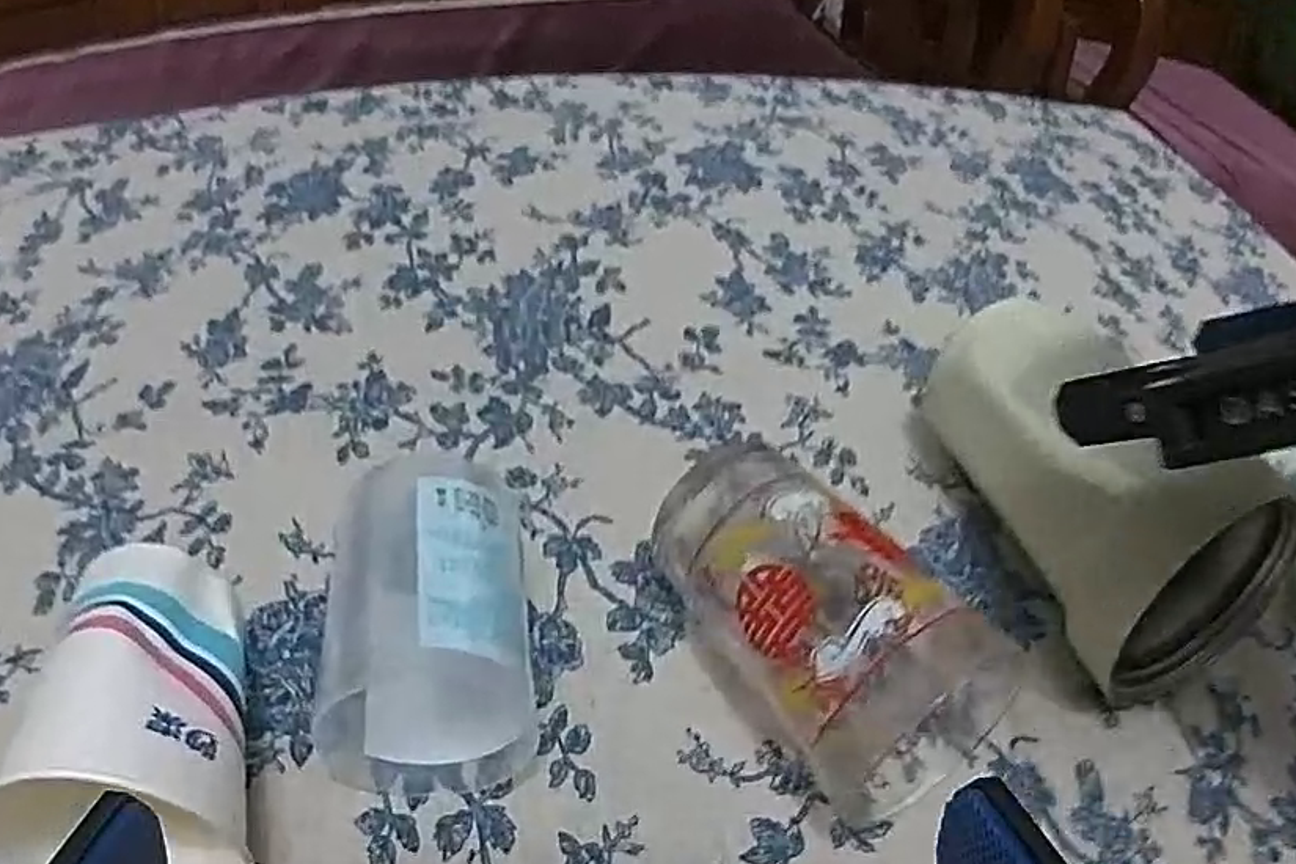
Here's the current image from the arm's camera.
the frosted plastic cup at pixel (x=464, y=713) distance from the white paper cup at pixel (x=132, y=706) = 0.090 m.
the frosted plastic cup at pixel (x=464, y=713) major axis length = 0.094 m.
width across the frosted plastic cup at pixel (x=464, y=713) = 0.052 m.
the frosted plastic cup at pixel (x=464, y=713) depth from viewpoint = 0.258 m.
